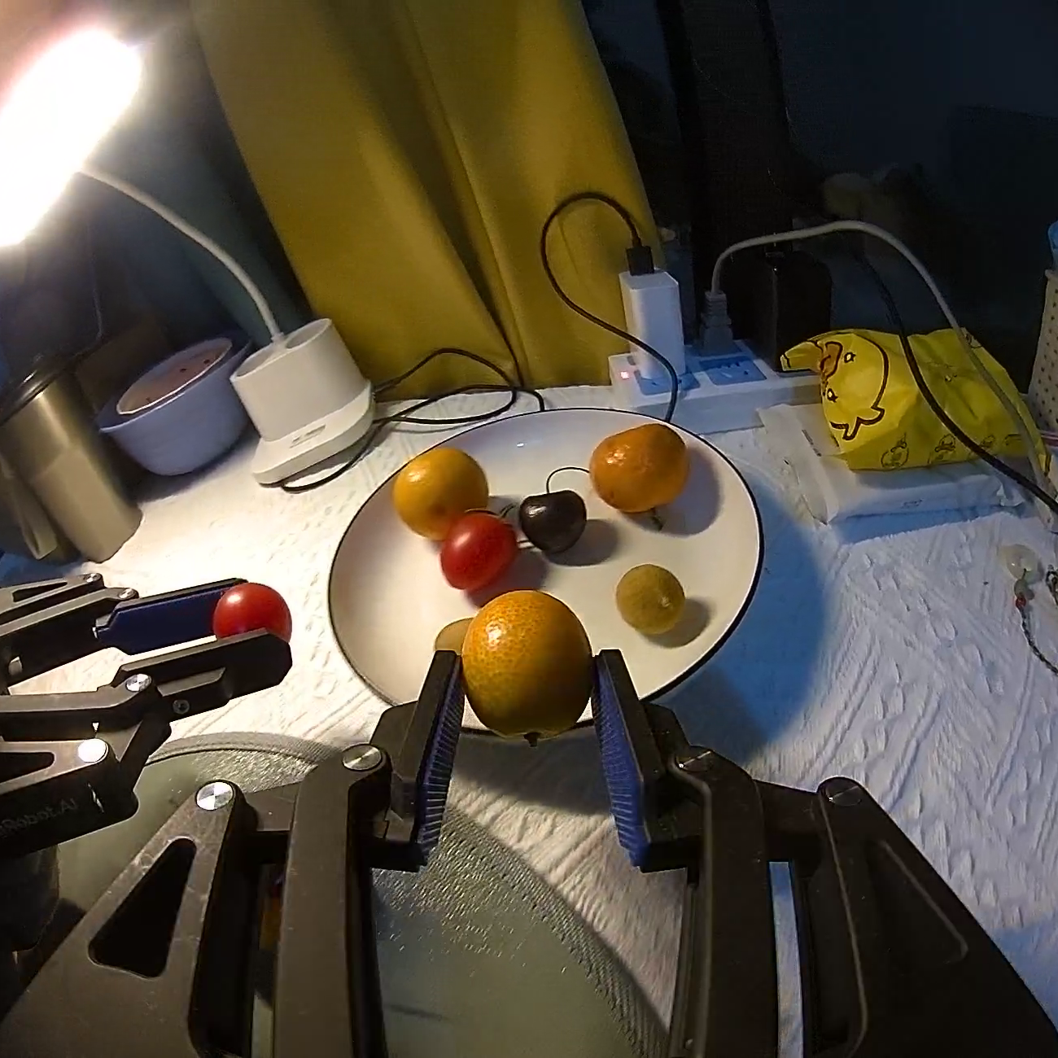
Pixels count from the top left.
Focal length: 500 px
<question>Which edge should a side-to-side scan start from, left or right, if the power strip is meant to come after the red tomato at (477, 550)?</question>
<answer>left</answer>
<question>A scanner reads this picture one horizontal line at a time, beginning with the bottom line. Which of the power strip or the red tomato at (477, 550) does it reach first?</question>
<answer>the red tomato</answer>
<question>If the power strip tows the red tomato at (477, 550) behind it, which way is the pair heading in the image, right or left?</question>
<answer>right</answer>
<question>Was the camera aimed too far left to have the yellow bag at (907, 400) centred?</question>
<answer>yes</answer>
